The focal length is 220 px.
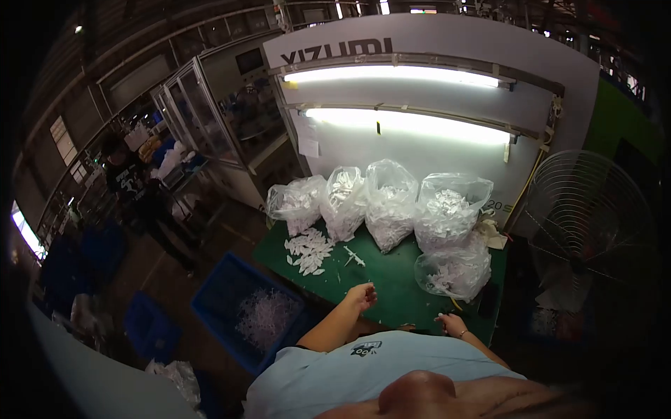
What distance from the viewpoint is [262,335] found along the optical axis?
1.372 meters

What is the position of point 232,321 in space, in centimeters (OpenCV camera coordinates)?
(-91.2, 98.5, 156.4)

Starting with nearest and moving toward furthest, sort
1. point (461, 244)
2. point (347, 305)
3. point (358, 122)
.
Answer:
point (347, 305) < point (461, 244) < point (358, 122)

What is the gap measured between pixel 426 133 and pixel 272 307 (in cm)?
136.6

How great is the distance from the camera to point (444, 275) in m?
0.741

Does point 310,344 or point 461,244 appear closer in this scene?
point 310,344

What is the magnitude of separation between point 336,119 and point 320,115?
87mm

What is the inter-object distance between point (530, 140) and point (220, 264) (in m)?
2.152

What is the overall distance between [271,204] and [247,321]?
50.11 inches

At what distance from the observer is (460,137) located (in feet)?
2.496

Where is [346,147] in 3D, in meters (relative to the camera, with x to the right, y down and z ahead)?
(0.051, -0.290, 0.989)

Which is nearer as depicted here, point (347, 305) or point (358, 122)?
point (347, 305)

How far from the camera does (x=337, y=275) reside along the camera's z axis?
92.0 centimetres

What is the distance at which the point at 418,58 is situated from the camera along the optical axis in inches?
19.64

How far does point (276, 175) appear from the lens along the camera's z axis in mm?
2021

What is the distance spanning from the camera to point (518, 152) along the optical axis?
2.221 ft

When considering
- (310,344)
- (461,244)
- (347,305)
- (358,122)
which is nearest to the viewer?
(310,344)

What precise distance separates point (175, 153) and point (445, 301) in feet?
11.111

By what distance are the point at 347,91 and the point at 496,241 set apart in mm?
920

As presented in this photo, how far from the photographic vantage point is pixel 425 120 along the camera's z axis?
751 mm

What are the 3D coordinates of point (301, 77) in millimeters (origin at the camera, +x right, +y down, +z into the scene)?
(-152, -574, 807)

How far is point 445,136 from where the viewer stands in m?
0.774
